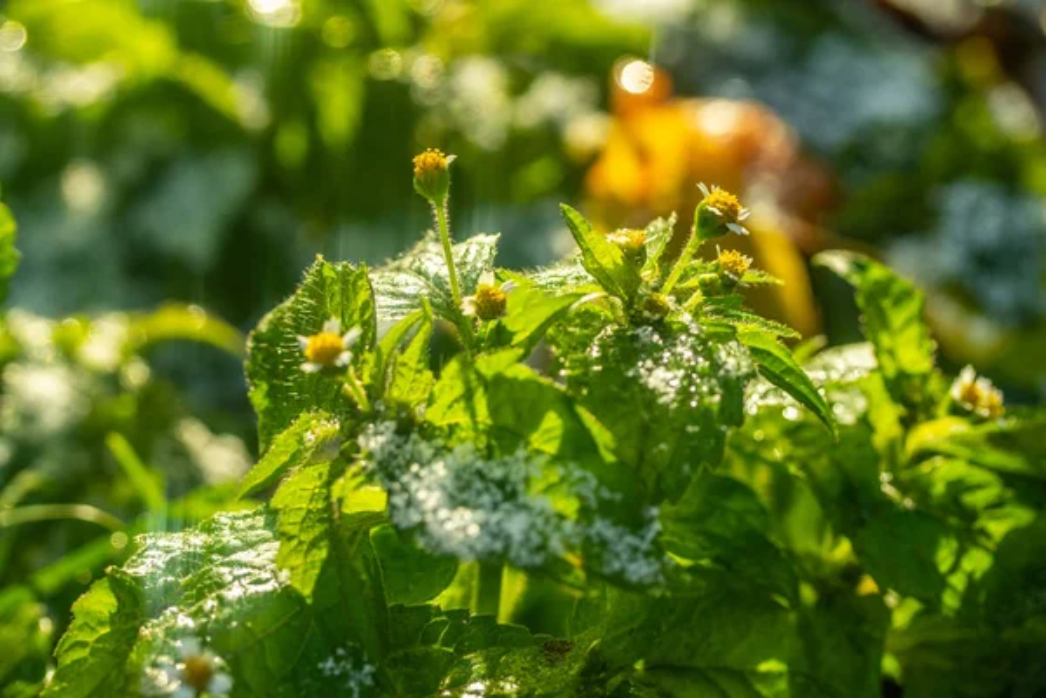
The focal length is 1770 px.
Need depth of the plant stem located at [454, 278] from the camera. Use centimeters. A rough figure will do. Format: JSON
Answer:
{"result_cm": 20}
Work out how far the small yellow flower located at [328, 348] is from the camera's viewpoint. Use centimeters. A rough figure will do. Format: JSON
Answer:
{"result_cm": 18}
If you measured straight from the small yellow flower located at [328, 348] to the plant stem located at [454, 278] with a ruler, what would you get, in centimeters? A rough figure will do. Format: JSON
Answer:
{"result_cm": 2}
